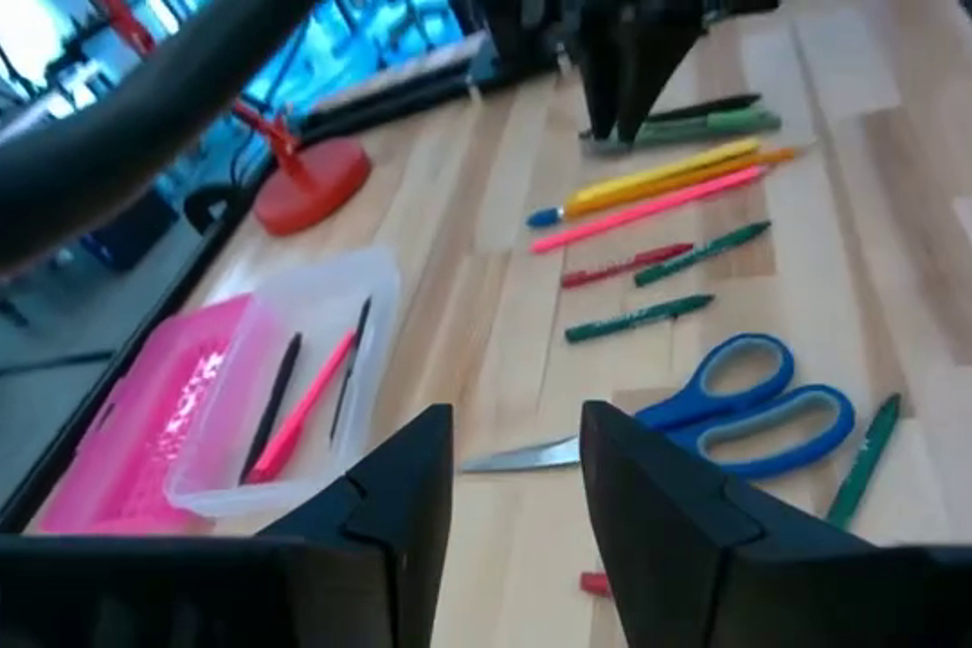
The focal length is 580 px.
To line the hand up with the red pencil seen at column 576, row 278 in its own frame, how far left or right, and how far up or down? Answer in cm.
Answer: 6.4 cm to the right, 4.7 cm down
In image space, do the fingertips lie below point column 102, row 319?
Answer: Yes
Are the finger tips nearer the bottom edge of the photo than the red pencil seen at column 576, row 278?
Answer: Yes
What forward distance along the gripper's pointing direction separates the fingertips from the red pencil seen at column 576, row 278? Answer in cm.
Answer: About 28.7 cm
